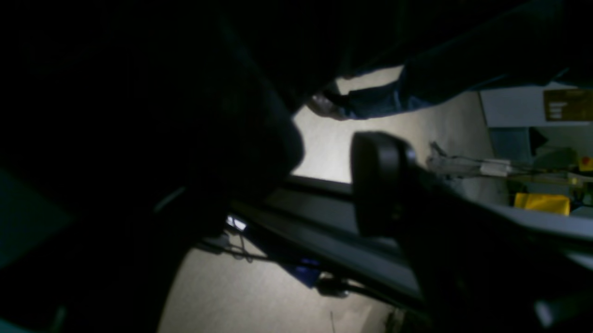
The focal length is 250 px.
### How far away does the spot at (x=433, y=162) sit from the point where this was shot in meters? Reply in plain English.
The camera is 2.1 m from the spot at (x=433, y=162).

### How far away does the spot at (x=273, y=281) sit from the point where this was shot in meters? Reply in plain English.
The camera is 1.1 m from the spot at (x=273, y=281).

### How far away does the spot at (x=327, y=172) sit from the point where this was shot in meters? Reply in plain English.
The camera is 1.3 m from the spot at (x=327, y=172).

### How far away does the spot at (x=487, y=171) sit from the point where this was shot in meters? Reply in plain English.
The camera is 1.8 m from the spot at (x=487, y=171).

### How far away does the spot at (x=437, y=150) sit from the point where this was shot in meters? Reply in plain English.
The camera is 2.1 m from the spot at (x=437, y=150).

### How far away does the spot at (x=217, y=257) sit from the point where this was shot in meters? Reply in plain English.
The camera is 0.9 m from the spot at (x=217, y=257).

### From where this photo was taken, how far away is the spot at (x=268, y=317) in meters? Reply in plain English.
Roughly 1.1 m.

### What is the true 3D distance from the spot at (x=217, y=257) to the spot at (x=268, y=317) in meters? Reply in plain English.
Around 0.4 m, point to point.

